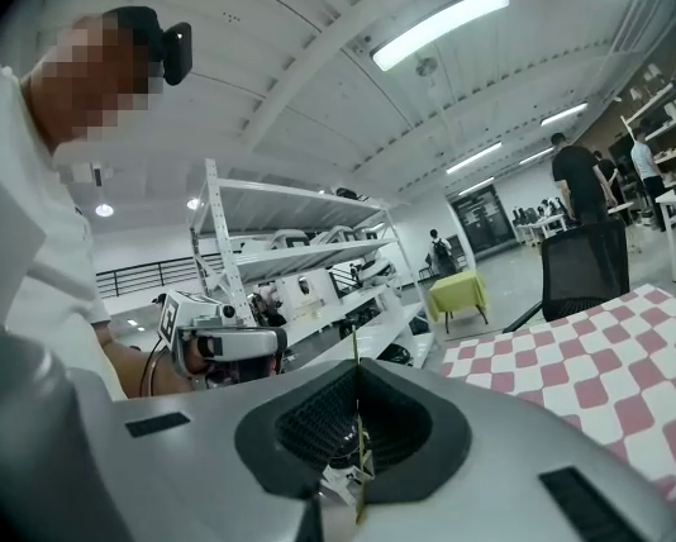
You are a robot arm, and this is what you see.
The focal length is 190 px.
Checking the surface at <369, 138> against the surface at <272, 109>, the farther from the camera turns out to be the surface at <369, 138>.
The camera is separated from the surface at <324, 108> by 5 feet.
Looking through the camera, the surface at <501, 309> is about 7 feet away.
